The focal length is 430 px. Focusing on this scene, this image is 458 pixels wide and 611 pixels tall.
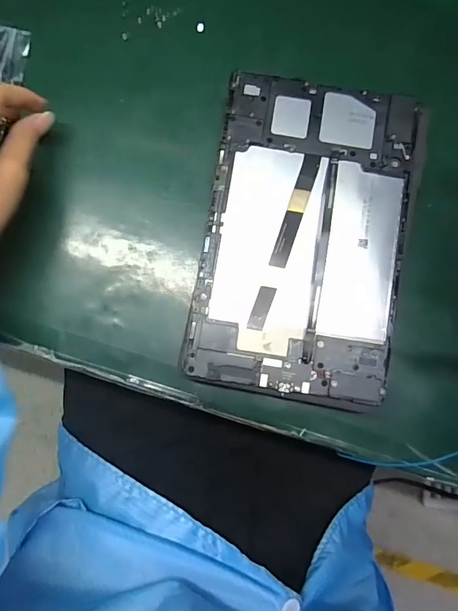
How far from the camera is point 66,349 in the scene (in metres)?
0.338

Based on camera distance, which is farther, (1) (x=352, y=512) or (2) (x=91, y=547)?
(1) (x=352, y=512)

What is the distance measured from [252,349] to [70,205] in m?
0.184

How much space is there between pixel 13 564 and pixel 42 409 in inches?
15.50

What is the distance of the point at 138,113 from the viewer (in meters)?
0.361

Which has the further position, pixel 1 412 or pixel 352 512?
pixel 352 512

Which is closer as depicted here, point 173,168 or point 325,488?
point 173,168

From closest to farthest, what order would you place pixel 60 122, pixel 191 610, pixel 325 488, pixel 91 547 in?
pixel 191 610, pixel 60 122, pixel 91 547, pixel 325 488

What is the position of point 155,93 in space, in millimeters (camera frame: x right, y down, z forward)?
(-63, -180, 364)

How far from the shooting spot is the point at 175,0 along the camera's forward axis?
37.3 cm

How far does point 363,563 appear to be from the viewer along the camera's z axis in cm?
46.0

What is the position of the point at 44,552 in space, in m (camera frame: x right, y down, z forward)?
(-0.180, 0.240, 0.416)

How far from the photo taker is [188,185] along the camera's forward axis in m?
0.361

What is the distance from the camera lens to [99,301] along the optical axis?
34.2 centimetres

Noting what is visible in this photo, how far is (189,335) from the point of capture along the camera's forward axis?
321 mm

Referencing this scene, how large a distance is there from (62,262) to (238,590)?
0.309m

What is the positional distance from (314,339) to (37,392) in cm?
62.8

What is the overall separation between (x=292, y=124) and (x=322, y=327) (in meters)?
0.161

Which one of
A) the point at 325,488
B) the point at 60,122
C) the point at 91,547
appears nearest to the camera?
the point at 60,122

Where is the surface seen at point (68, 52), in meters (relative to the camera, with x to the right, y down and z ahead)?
(-0.135, -0.212, 0.359)

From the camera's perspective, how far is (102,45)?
363mm

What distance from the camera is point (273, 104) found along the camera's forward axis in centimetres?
33.8
